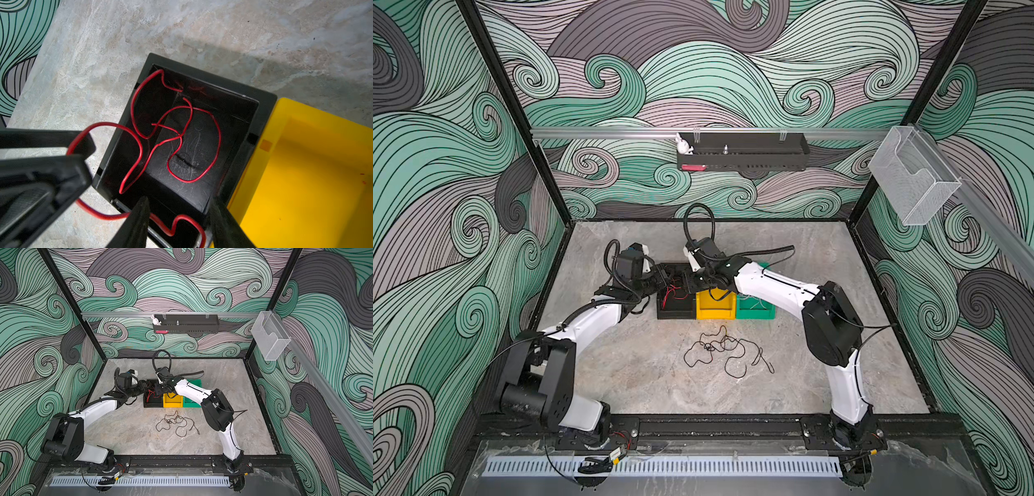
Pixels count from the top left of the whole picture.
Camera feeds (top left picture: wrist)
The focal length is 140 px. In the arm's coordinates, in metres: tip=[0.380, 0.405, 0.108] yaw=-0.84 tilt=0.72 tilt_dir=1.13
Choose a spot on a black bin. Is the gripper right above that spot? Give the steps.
Black bin: at (266, 102)
Where the gripper would land: (200, 178)
Error right in the picture ≈ 0.063 m
Error up in the picture ≈ 0.064 m
Picture right, in the arm's axes = (cos(yaw), sin(yaw)) = (cos(-0.84), sin(-0.84)) = (0.667, -0.745)
Picture up, in the arm's axes = (-sin(yaw), cos(yaw)) = (0.745, 0.667)
Move = error right · picture right + error up · picture up = 0.063 · (0.667, -0.745) + 0.064 · (0.745, 0.667) = (0.090, -0.004) m
Target = tip + move = (0.380, 0.405) + (0.090, -0.004) = (0.470, 0.401) m
Length of the move = √(0.090² + (-0.004)²) = 0.090 m
Lined up (within 0.02 m)? 0.090 ≥ 0.02, so no
